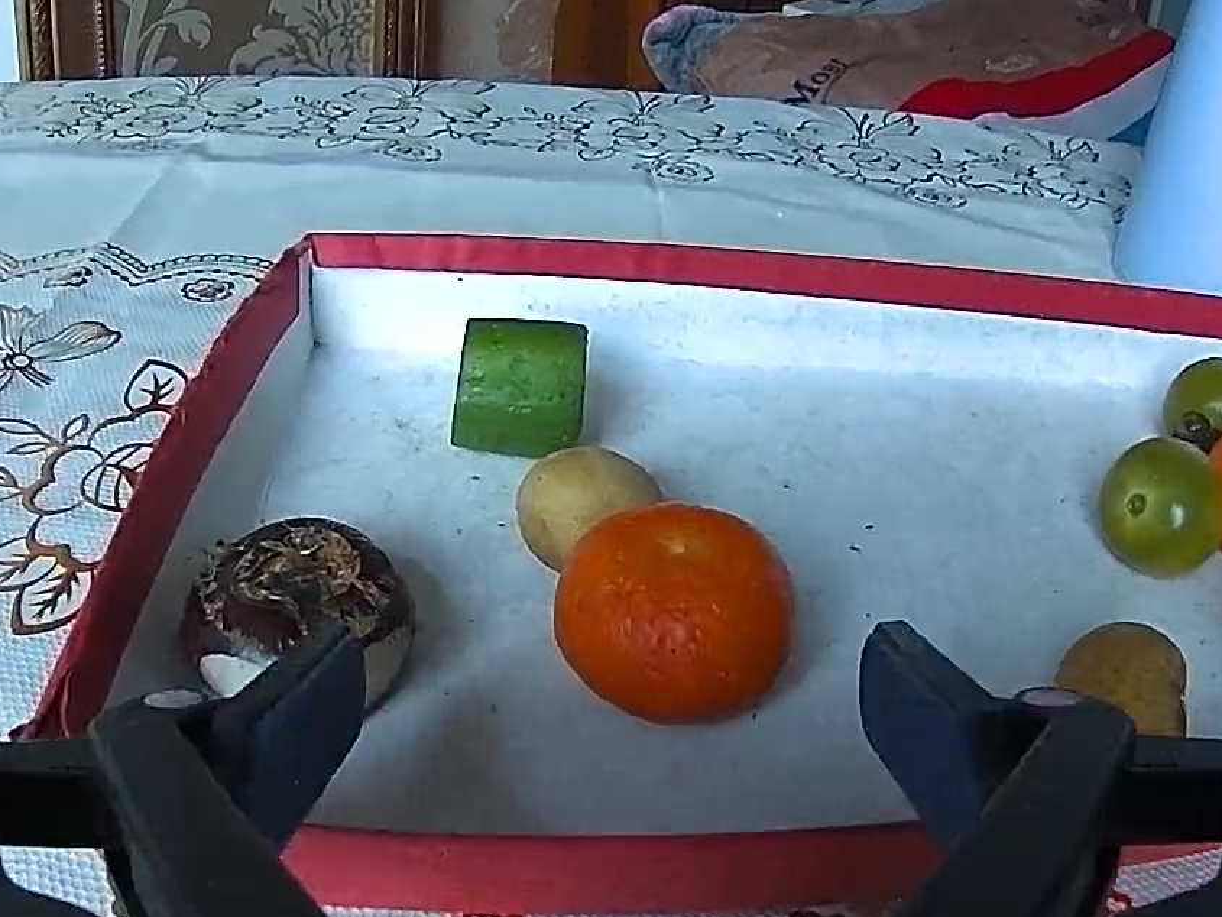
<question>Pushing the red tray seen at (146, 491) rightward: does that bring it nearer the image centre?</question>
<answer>yes</answer>
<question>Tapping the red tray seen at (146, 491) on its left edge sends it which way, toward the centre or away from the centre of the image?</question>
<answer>toward the centre</answer>
